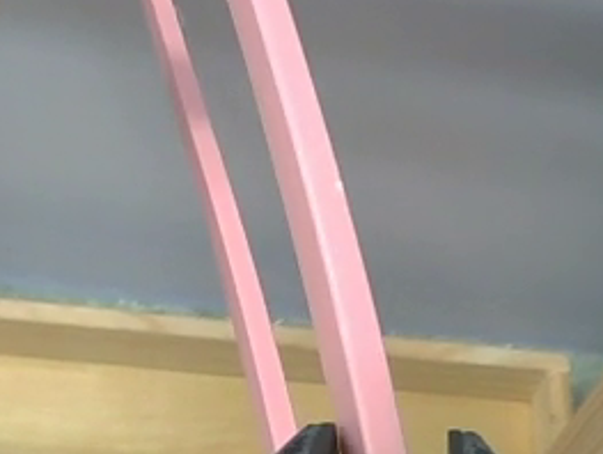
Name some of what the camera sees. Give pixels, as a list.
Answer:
- pink hanger (312, 198)

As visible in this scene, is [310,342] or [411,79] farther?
[310,342]

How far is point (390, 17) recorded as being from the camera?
48.7 cm

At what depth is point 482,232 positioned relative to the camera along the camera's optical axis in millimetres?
604

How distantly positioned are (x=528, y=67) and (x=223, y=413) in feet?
1.019

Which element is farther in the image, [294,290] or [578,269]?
[294,290]

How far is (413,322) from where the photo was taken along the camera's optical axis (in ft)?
2.251

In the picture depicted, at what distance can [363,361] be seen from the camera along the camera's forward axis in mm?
141

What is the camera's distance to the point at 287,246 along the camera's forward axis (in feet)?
2.098

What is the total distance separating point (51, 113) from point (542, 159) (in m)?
0.297

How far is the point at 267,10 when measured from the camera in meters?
0.167

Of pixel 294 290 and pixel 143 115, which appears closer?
pixel 143 115

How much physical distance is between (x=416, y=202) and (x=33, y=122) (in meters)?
0.239

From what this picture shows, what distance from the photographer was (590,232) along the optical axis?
0.592m

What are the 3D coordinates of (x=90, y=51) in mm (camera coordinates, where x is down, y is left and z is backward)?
(-95, 114, -531)

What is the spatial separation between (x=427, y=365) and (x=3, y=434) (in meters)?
0.287

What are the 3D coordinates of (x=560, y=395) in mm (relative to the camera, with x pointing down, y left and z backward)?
(117, -180, -603)

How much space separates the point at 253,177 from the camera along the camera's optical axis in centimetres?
59.3
